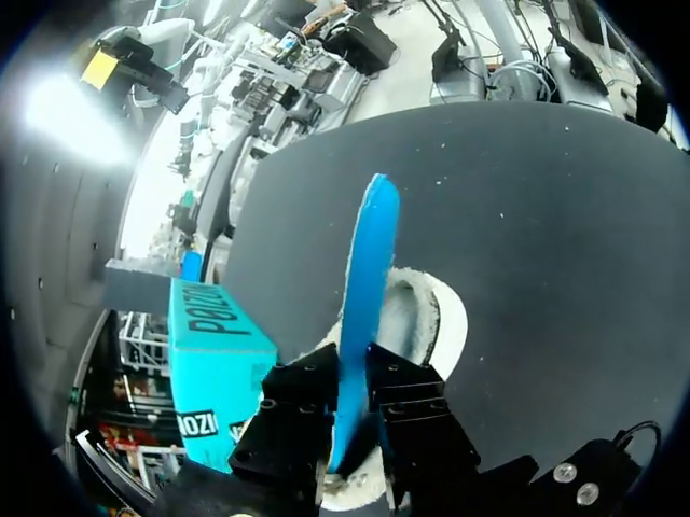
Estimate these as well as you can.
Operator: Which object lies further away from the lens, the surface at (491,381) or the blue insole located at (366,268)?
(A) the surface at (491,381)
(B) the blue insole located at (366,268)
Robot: (A)
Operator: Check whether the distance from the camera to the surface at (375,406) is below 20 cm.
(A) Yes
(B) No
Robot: (A)
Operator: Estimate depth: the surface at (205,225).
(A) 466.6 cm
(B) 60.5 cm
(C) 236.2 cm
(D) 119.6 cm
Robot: (D)
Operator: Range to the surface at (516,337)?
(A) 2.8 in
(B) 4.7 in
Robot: (B)
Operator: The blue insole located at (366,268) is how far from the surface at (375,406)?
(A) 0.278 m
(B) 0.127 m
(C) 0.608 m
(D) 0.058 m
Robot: (D)
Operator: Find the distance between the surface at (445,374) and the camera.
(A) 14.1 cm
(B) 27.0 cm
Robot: (A)
